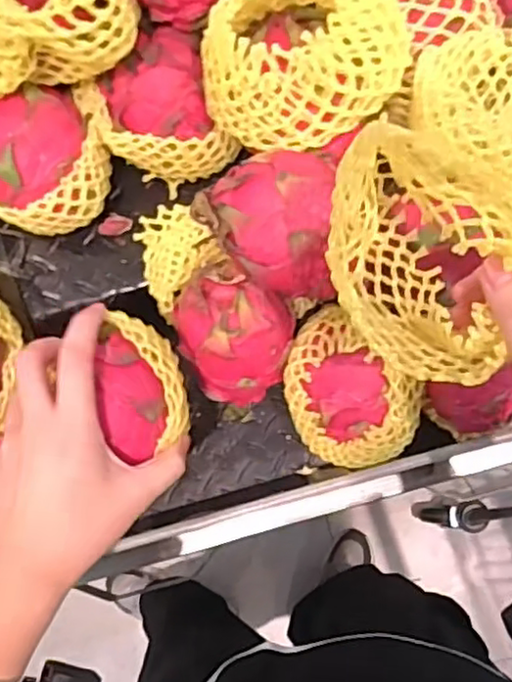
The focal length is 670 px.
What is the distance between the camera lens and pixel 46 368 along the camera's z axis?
39.2cm

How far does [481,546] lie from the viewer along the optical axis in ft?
4.31

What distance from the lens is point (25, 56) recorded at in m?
0.42

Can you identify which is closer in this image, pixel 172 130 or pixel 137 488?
pixel 137 488

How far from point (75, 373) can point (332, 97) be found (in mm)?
217

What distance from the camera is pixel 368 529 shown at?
1.34 metres

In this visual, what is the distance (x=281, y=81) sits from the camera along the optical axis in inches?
15.80

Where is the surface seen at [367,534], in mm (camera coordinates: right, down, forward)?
(231, 401, 1334)

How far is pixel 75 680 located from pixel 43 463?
0.12 m

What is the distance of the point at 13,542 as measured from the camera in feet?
1.15

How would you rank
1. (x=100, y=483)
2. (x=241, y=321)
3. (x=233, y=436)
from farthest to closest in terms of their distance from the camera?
(x=233, y=436) → (x=241, y=321) → (x=100, y=483)

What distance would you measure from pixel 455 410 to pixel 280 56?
24.4cm

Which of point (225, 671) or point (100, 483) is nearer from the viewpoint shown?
point (100, 483)

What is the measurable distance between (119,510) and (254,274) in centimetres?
16.4

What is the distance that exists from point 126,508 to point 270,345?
14.7cm

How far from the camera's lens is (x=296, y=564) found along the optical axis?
4.477 ft

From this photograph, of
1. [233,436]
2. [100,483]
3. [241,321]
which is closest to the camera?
[100,483]

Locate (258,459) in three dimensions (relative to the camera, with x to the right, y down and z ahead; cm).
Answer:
(0.2, 9.4, 51.8)

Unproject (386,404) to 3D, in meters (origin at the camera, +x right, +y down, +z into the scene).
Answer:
(0.088, 0.043, 0.442)

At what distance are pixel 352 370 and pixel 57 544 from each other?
0.699 ft

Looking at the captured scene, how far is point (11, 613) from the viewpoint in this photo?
0.33 meters

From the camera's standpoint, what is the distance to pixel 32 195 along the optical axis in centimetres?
46.2

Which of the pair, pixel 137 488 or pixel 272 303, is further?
pixel 272 303
